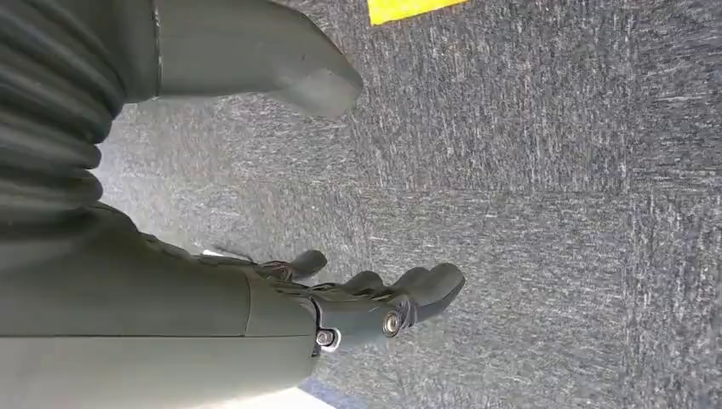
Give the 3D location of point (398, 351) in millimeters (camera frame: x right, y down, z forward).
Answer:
(103, 399, 1016)

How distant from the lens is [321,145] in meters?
0.91

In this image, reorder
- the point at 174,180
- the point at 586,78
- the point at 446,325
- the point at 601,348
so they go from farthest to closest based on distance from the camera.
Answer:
1. the point at 174,180
2. the point at 446,325
3. the point at 601,348
4. the point at 586,78

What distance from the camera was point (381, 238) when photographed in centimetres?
90.7

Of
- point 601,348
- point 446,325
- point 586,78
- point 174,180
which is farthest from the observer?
point 174,180

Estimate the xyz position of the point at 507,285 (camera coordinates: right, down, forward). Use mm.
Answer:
(294, 157, 741)

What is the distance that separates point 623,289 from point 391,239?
0.46 meters

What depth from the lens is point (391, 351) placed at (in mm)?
1036

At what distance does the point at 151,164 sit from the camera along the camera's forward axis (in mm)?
1553

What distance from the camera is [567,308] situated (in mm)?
683

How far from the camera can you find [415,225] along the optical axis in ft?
2.71

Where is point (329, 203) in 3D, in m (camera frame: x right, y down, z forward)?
(-0.085, -0.010, 0.972)

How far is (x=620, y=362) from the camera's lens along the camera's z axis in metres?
0.66

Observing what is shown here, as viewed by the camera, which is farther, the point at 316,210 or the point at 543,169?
the point at 316,210

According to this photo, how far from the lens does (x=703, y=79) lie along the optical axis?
0.47 metres

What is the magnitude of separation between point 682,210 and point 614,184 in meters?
0.09

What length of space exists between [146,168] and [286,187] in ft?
3.00

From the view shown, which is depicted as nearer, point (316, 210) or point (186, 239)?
point (316, 210)

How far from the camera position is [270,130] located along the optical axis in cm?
101.4

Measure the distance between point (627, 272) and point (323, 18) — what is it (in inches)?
29.46

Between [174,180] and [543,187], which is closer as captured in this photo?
[543,187]

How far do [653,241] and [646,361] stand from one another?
0.754 ft

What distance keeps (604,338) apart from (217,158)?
3.770 ft
